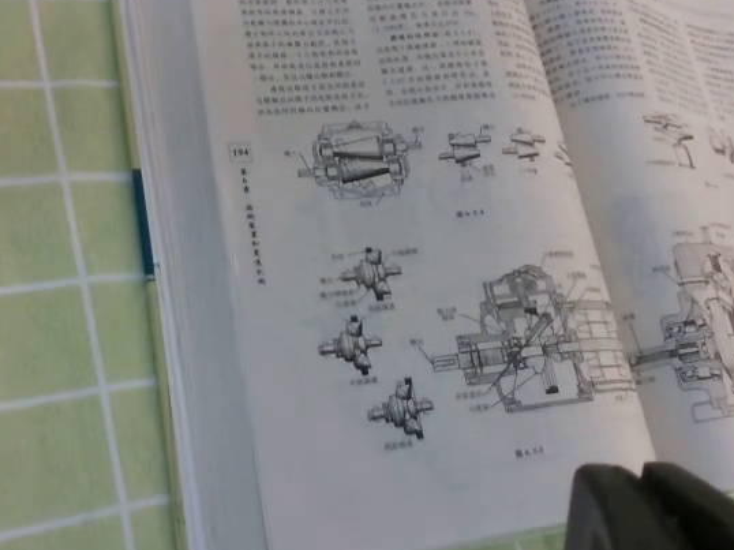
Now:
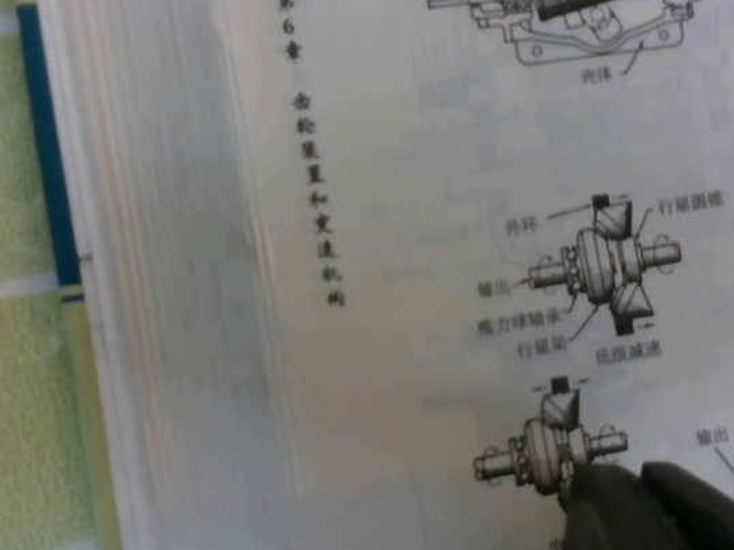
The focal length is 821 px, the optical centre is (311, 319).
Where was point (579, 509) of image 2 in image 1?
on the gripper
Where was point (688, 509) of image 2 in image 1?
on the gripper
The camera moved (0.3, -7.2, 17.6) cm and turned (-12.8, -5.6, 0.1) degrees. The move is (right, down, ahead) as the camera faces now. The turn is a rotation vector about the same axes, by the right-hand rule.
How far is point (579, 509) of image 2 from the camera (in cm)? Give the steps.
Same point in image 1: it moves with the camera, so can't triangulate
Depth: about 11.1 cm
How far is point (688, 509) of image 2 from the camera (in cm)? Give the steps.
Same point in image 1: it moves with the camera, so can't triangulate
Depth: about 9.6 cm
